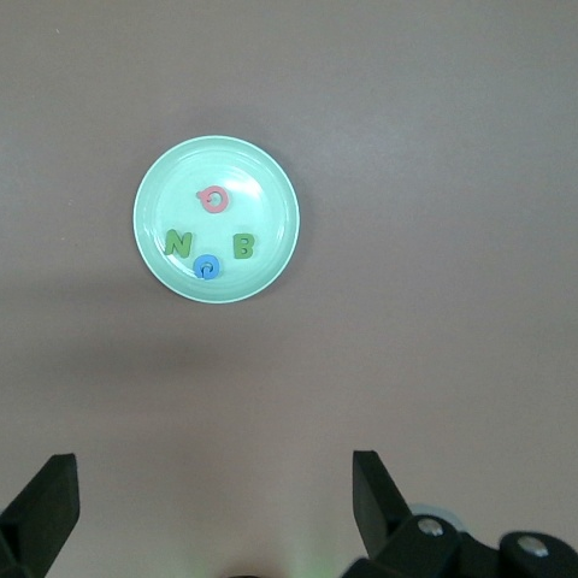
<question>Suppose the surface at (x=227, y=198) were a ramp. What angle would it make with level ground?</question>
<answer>about 1°</answer>
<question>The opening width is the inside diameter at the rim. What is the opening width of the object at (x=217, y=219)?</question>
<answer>about 186 millimeters</answer>
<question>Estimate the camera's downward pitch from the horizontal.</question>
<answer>about 79°</answer>
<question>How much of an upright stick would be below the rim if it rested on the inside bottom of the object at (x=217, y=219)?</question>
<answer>about 20 millimeters</answer>
